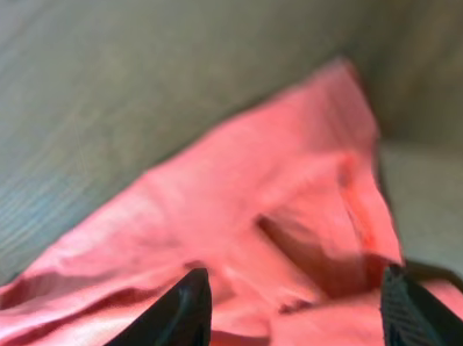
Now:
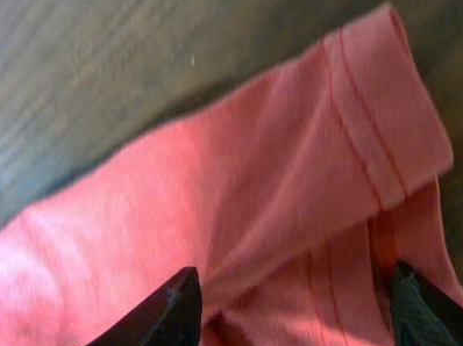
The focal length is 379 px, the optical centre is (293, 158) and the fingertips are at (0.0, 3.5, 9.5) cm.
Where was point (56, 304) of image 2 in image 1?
[164, 225]
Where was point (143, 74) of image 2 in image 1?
[217, 95]
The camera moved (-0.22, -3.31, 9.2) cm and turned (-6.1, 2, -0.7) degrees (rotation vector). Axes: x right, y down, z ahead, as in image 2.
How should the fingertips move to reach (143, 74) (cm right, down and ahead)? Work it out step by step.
Match in image 1: (217, 95)
Lens distortion: small
Corrected for the turn = (217, 95) rotated by (6.1, -2, 0.7) degrees = (202, 51)
Shift in x = 202 - 143 = 59 px
Pixels from centre = 202 - 293 = -91 px
Depth = (focal length * move right - pixels from centre * move ahead) / shift = (379 * (-0.22) - (-91) * 9.2) / 59 = (-83.38 - (-837.2)) / 59 = 753.82 / 59 = 12.8 cm
Right of the camera = (x - centre x) * depth / focal length = (143 - 293) * 12.8 / 379 = -5.1 cm
Down from the camera = (y - centre y) * depth / focal length = (74 - 158) * 12.8 / 379 = -2.8 cm
From the fingertips = (right, down, depth) - fingertips = (-5.1, -2.8, 12.8) - (0.0, 3.5, 9.5) = (-5.1, -6.3, 3.3) cm
If I closed now, would that point be between the fingertips? no
